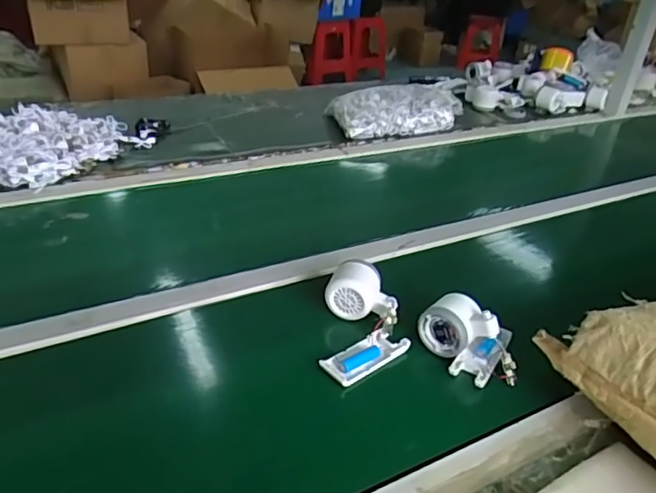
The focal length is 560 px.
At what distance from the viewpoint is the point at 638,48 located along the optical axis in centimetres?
133.8

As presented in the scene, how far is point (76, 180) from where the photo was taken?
3.010 ft

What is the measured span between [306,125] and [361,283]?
0.693 meters

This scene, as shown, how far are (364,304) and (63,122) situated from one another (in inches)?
27.47

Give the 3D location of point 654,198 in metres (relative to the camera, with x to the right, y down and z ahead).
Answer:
(0.862, -0.127, 1.475)

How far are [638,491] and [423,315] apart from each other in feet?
0.835

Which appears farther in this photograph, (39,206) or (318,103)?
(318,103)

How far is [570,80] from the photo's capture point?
4.949ft

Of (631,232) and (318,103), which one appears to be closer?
(318,103)

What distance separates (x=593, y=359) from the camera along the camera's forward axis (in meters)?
0.519

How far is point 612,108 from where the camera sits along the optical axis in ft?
4.668

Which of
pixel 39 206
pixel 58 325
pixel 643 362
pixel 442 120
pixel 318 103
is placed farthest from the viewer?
pixel 318 103

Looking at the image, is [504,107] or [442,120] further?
[504,107]

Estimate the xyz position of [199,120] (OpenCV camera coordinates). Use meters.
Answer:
(-0.273, -0.267, 1.190)

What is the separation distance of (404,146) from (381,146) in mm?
71

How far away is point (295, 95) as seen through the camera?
4.545ft

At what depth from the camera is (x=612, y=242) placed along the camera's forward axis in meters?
1.627

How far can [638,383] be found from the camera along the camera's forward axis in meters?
0.485

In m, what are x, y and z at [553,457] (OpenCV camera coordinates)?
(0.204, 0.191, 0.506)

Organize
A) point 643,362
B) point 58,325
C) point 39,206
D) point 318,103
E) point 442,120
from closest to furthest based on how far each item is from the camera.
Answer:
point 643,362, point 58,325, point 39,206, point 442,120, point 318,103

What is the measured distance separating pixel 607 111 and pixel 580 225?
414 mm

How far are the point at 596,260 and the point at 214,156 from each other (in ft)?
4.113

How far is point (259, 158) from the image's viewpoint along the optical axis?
1060 millimetres
